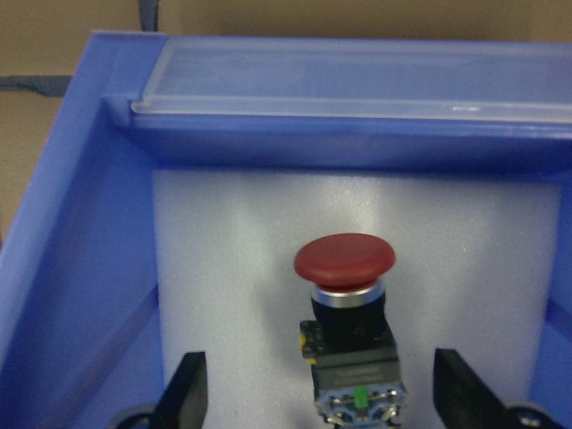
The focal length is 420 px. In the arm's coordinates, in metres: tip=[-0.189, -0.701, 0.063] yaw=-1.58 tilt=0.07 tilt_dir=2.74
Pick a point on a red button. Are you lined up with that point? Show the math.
Red button: pixel (342, 263)
Where the gripper would land: (318, 361)
Offset right in the picture ~ 0.010 m
Offset up in the picture ~ 0.039 m
Picture right, in the arm's axes = (cos(yaw), sin(yaw)) = (cos(-1.58), sin(-1.58)) = (-0.009, -1.000)
Picture up, in the arm's axes = (-sin(yaw), cos(yaw)) = (1.000, -0.009)
Move = offset right * picture right + offset up * picture up = 0.010 * (-0.009, -1.000) + 0.039 * (1.000, -0.009) = (0.039, -0.010) m
Goal = tip + move = (-0.189, -0.701) + (0.039, -0.010) = (-0.150, -0.711) m
Distance to move = sqrt(0.039**2 + (-0.010)**2) = 0.040 m
Lined up (within 0.02 m)? 0.040 >= 0.02, so no
